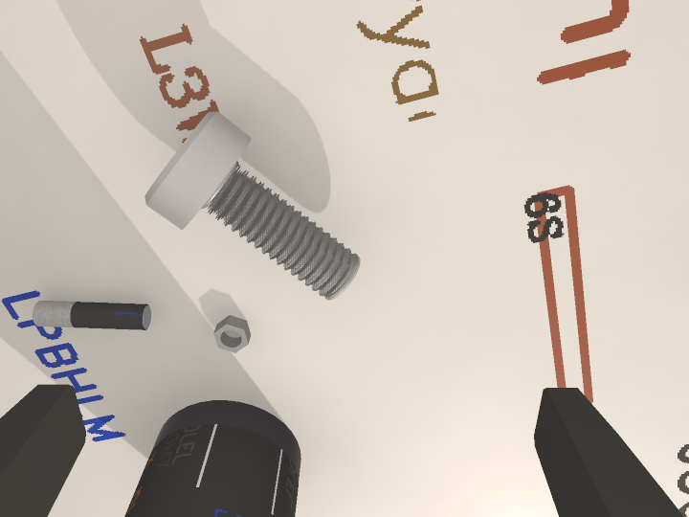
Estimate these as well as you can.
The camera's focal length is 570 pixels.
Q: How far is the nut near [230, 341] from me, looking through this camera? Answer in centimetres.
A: Estimated at 24 centimetres.
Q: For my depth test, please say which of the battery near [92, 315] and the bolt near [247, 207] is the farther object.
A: The battery, I'd say.
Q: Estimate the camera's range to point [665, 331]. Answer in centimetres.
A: Around 24 centimetres.
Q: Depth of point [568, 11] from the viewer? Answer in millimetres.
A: Estimated at 180 millimetres.
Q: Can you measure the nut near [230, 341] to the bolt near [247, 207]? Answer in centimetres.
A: Roughly 8 centimetres.
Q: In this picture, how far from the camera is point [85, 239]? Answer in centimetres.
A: It's 22 centimetres away.
